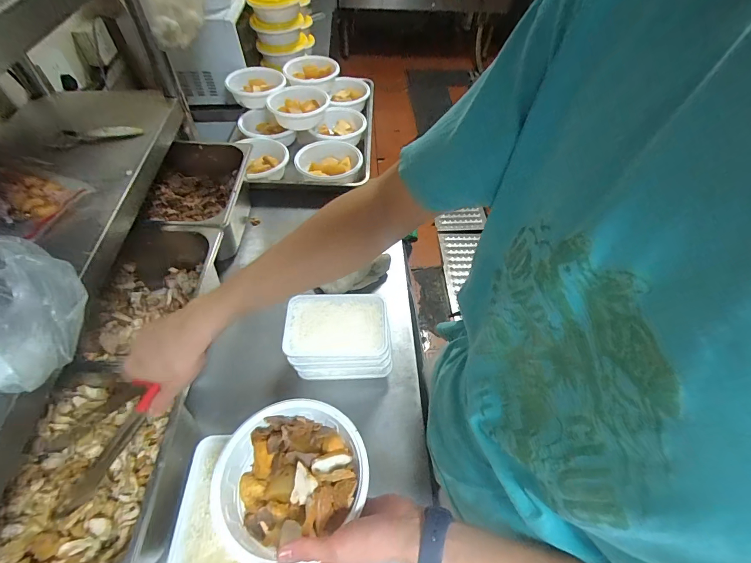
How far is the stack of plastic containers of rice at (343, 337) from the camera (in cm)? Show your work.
Opposite edges: (282, 341), (390, 341)
True size ≈ 18.6 cm
Apparent size = 390 − 282 = 108 px
Focal length ≈ 370 px
Depth = focal length × true size ÷ apparent size = 370 × 18.6 ÷ 108 = 63.7 cm
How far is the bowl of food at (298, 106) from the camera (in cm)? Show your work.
Opposite edges: (266, 103), (329, 103)
True size ≈ 18.1 cm
Apparent size = 329 − 266 = 63 px
Depth = focal length × true size ÷ apparent size = 370 × 18.1 ÷ 63 = 106.3 cm
